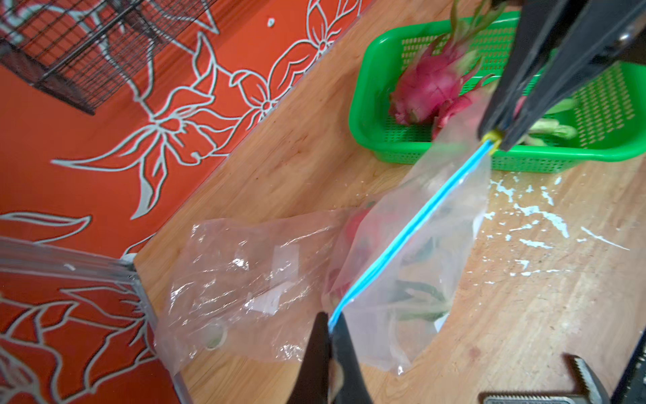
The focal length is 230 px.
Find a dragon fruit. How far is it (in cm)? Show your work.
Pixel: (434, 77)
Endpoints: (427, 46), (471, 77)
Size in the image = sqrt((471 - 427)^2 + (77 - 46)^2) = 54 px
Real size ≈ 9.2 cm
Distance from the camera = focal length * real size / size in the image = 230 * 9.2 / 54 = 39.2 cm
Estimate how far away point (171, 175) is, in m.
0.51
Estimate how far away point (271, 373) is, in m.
0.35
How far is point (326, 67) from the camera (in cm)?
59.8
